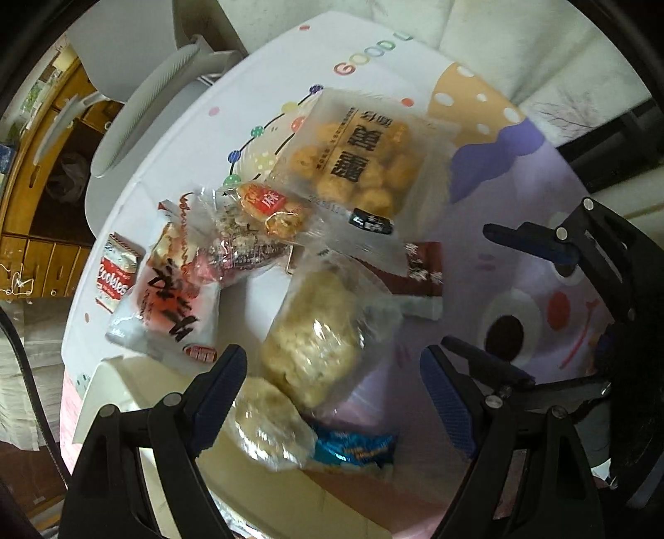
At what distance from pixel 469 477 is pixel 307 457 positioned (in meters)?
0.10

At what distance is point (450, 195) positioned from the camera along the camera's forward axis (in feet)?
0.55

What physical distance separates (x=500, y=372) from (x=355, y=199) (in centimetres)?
12.0

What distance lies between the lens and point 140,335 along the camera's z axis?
5.26 inches

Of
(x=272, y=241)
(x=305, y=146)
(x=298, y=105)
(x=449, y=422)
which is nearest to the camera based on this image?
(x=449, y=422)

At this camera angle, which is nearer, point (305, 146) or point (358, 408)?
point (305, 146)

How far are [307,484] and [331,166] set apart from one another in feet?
0.77

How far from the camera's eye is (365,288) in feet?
0.45

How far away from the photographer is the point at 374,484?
170mm

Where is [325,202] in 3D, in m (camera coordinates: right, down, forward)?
(-0.003, -0.044, 0.136)

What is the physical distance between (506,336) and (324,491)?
0.654 feet

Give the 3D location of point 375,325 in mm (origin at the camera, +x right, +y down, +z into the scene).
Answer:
(25, 25, 144)

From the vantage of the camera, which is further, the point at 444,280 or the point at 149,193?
the point at 149,193

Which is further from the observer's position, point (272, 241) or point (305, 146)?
point (272, 241)

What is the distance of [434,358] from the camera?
99mm

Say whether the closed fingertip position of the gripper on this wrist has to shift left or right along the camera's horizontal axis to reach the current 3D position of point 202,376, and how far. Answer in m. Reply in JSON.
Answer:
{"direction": "left", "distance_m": 0.050}

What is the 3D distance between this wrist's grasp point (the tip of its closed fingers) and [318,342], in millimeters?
10

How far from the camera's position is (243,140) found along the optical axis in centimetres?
18.5

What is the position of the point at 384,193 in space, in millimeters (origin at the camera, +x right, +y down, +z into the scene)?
(30, -49, 134)

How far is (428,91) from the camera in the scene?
0.17 m

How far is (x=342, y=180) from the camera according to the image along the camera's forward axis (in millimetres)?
132

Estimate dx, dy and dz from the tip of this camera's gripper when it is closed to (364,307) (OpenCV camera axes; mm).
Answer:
(19, -21, 9)

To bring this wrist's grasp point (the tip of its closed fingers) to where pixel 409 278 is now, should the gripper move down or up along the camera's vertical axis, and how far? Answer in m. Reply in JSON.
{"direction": "up", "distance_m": 0.037}

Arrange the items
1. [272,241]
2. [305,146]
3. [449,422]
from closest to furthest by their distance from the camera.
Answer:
[449,422]
[305,146]
[272,241]

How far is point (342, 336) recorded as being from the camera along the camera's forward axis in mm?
137

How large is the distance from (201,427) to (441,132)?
237mm

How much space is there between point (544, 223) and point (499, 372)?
145mm
